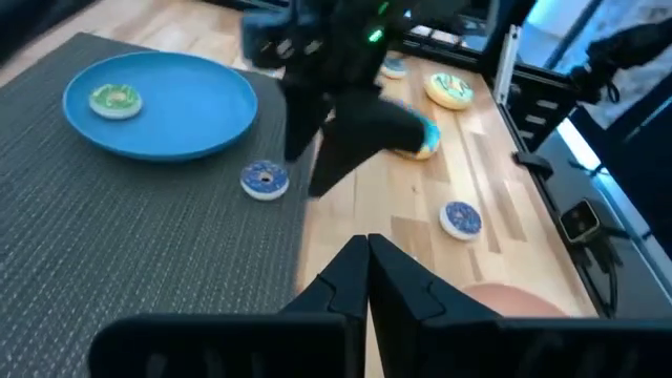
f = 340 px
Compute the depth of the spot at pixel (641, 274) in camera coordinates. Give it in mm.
~404 mm
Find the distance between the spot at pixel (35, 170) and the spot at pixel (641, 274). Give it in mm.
~664 mm
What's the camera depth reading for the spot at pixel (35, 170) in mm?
~315 mm
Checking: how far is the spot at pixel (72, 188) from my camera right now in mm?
~313 mm
